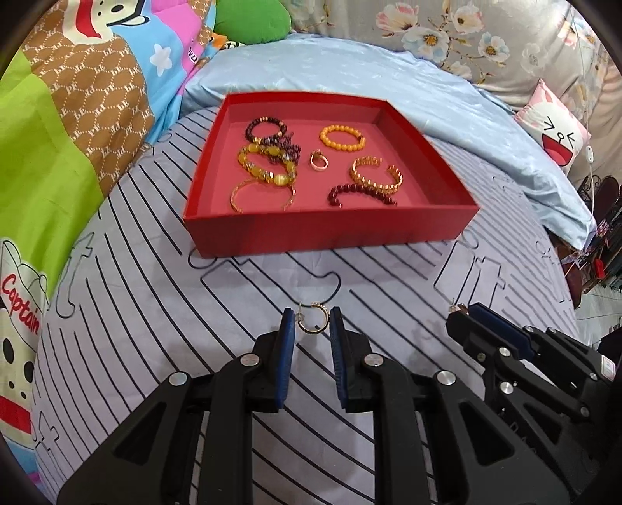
- What is the depth value of the pale blue blanket near [447, 101]?
- 17.5 inches.
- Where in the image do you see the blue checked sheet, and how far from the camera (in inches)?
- No blue checked sheet visible.
- How far is the grey striped sheet near [156, 311] from me, looking through this camera?
- 5.8 inches.
- Is pixel [321, 86] more than 6 inches from where the picture was taken? Yes or no?
- Yes.
- How far into the scene is pixel [187, 139], counting from the camera?
- 10.7 inches.
- What's the distance to the red tray near [323, 233] from the camera position?
- 6.8 inches.
